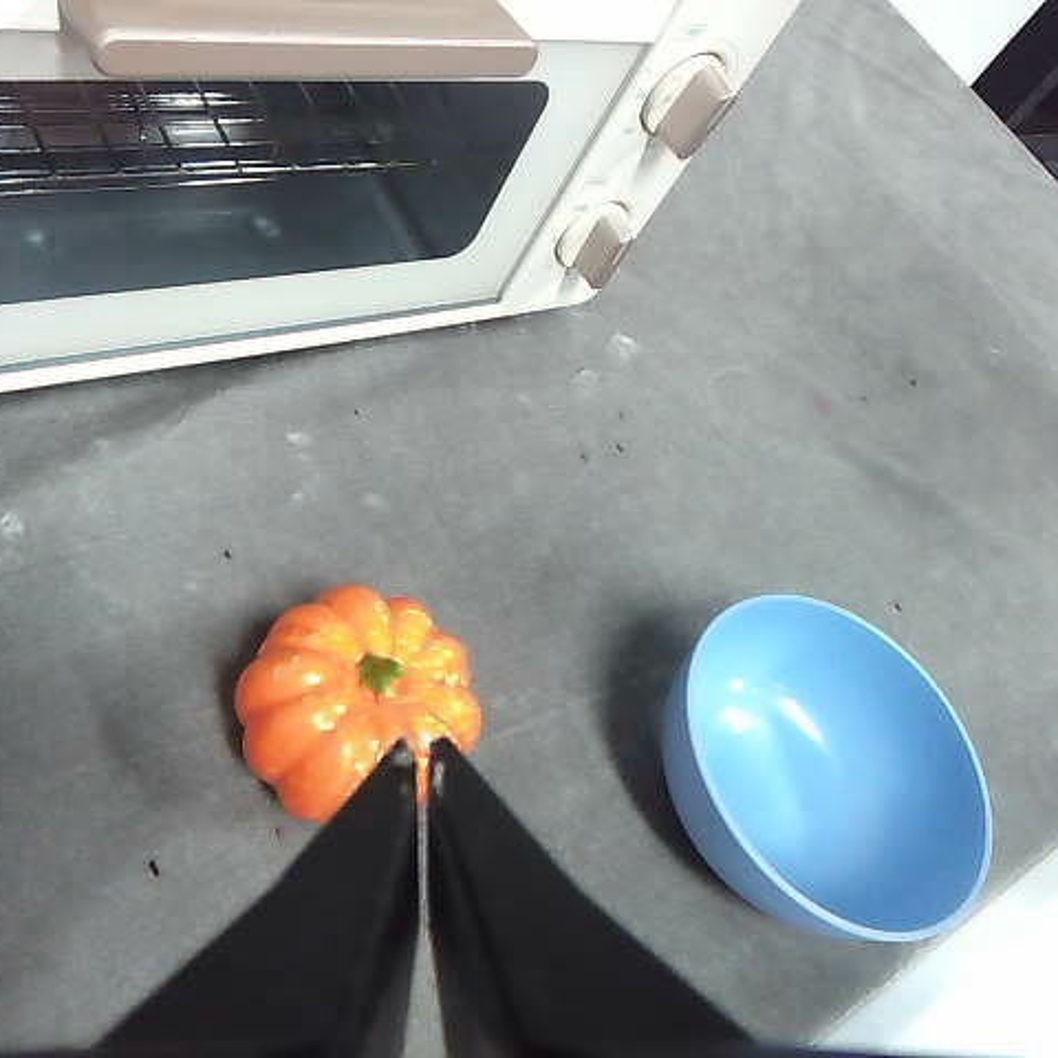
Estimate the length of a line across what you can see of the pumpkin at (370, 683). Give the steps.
Actual span ≈ 8.7 cm
Edge pixels: (242, 747), (460, 640)
Apparent span = sqrt((460 - 242)^2 + (747 - 640)^2) = 243 px
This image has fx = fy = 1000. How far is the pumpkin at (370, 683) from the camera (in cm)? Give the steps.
Depth = focal length * actual span / apparent span = 1000 * 8.7 / 243 = 35.8 cm
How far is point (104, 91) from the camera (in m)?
0.286
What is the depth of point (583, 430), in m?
0.505
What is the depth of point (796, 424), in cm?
57.1
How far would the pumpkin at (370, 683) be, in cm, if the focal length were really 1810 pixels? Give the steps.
Depth = focal length * actual span / apparent span = 1810 * 8.7 / 243 = 64.8 cm
